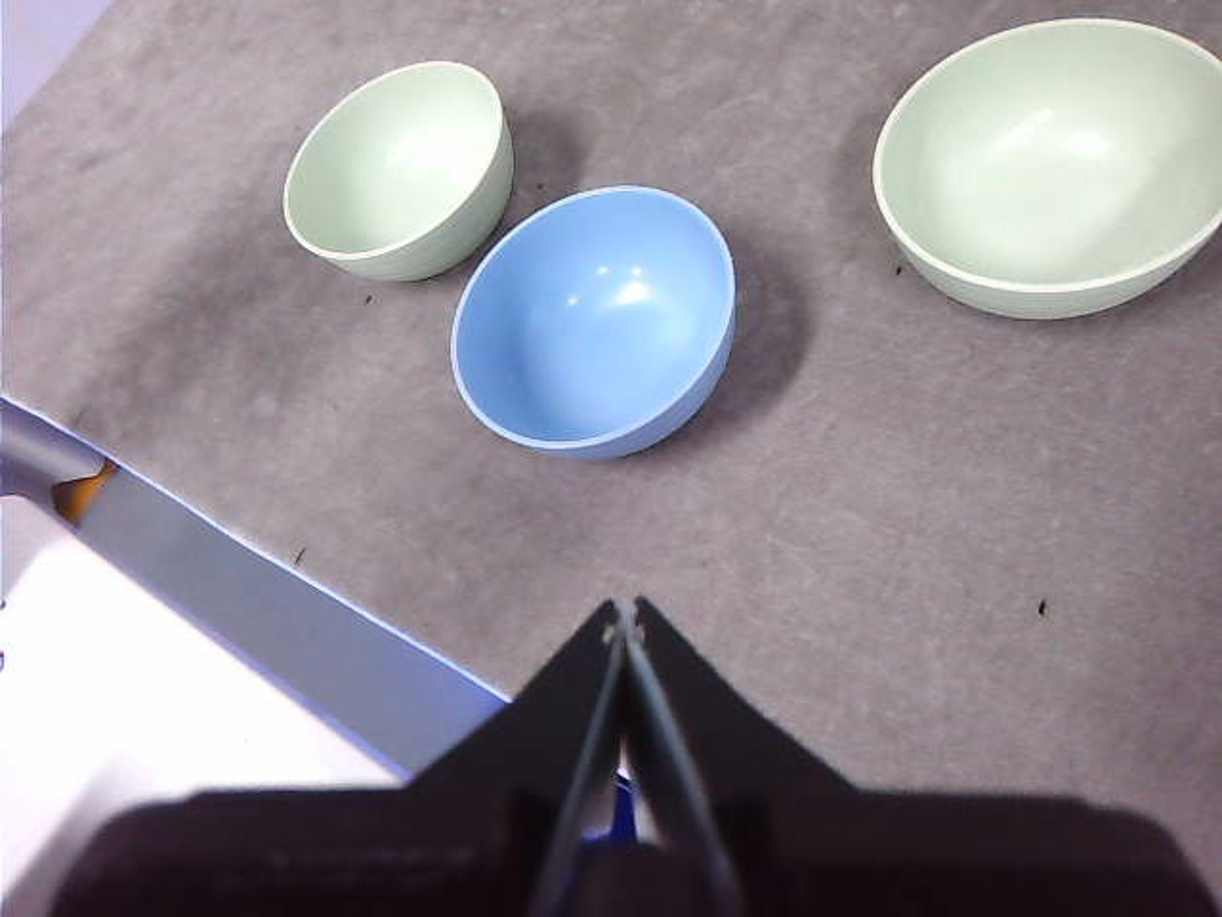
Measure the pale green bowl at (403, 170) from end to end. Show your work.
True size ≈ 13.6 cm
Endpoints: (353, 274), (458, 64)
Size in the image = √((458 − 353)² + (274 − 64)²) = 235 px
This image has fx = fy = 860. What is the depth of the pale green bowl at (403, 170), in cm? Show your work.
Distance = focal length × true size ÷ size in the image = 860 × 13.6 ÷ 235 = 49.8 cm
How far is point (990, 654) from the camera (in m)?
0.323
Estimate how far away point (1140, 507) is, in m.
0.326
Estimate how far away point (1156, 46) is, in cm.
34.8
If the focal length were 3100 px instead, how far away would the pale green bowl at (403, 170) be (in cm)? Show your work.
Distance = focal length × true size ÷ size in the image = 3100 × 13.6 ÷ 235 = 179.4 cm
